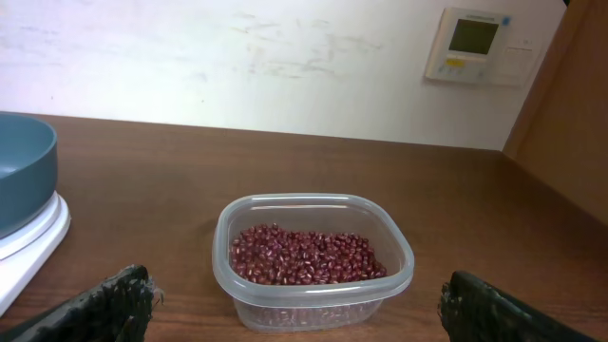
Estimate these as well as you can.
Input: Measure the sideways offset of the bowl at 28,136 from the jaws. (Unit: inches) No need to be exact. Use a full sentence.
Output: Measured sideways from the fingers, the position of the bowl at 28,136 is 11 inches to the left.
Input: how far away is the scale at 28,246 from the camera in this shot
(Unit: inches) No need to be exact. Use a full sentence.
Output: The distance between the lens and the scale at 28,246 is 11 inches.
Input: How far is the scale at 28,246 laterally from where the fingertips are (inches)? No need to be exact. Use a full sentence.
Output: The left/right gap between the gripper fingers and the scale at 28,246 measures 10 inches to the left.
Input: Let me know the depth of the bowl at 28,136. (Unit: inches) No need to be exact. Use a full sentence.
Output: Along the camera's viewing axis, the bowl at 28,136 is 12 inches out.
